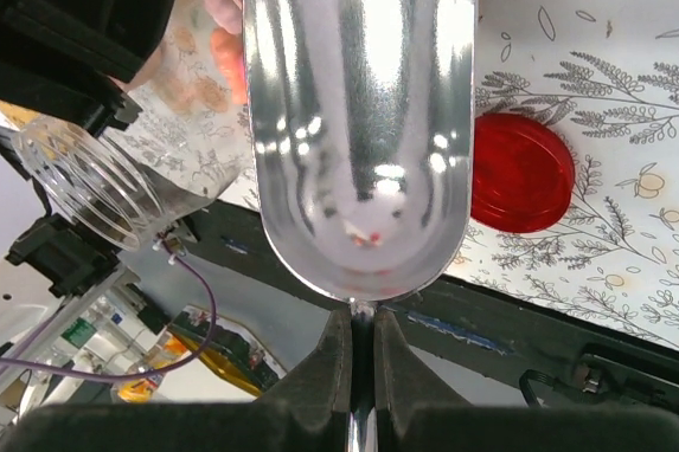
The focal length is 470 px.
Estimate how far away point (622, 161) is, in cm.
19.5
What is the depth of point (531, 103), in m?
0.198
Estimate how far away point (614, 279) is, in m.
0.248
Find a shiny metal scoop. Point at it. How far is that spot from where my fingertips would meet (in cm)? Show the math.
Where the fingertips would meet: at (366, 320), depth ≈ 14.9 cm
Shiny metal scoop: at (362, 55), depth ≈ 11.6 cm
Forward = object depth - fingertip depth = 11.6 - 14.9 = -3.3 cm
Right of the fingertips ≈ -0.1 cm
Down from the fingertips ≈ -7.1 cm
Straight-line distance = √(forward² + right² + down²) = √((-3.3)² + (-0.1)² + (-7.1)²) = 7.8 cm
